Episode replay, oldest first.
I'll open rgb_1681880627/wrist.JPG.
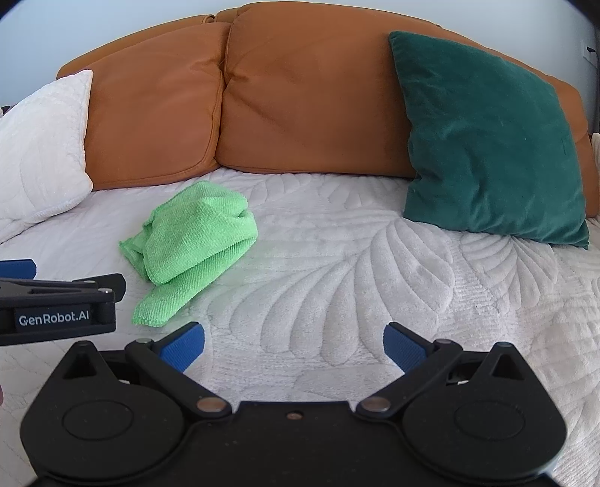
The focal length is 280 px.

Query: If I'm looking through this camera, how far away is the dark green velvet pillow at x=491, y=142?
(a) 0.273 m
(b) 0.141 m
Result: a
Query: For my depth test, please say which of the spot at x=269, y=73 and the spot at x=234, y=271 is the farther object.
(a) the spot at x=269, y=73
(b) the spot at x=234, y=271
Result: a
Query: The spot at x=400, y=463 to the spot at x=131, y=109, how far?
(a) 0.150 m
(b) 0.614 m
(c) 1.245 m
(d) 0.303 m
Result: b
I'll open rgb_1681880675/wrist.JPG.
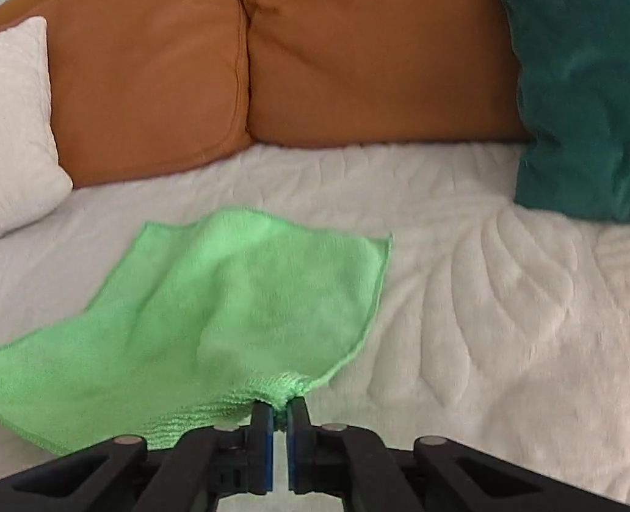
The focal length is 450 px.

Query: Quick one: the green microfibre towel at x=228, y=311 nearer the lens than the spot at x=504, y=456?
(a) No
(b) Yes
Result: a
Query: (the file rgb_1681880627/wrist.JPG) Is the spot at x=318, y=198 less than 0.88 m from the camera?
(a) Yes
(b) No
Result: a
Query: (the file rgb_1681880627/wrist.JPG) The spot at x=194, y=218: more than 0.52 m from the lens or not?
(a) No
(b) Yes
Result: a
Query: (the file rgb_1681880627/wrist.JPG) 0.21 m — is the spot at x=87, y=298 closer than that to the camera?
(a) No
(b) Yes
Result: b
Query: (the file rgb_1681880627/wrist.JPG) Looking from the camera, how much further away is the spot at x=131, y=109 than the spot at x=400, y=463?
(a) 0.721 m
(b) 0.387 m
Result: b
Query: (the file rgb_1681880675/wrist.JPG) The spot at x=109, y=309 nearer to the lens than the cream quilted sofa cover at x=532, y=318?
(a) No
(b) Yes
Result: a
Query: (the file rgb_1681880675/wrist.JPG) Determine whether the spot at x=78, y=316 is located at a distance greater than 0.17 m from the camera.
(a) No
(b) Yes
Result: b
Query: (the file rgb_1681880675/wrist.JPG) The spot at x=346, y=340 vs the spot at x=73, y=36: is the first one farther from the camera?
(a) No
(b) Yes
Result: a
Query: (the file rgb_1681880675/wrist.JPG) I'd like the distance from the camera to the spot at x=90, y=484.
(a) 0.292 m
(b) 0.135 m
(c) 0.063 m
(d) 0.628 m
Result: c
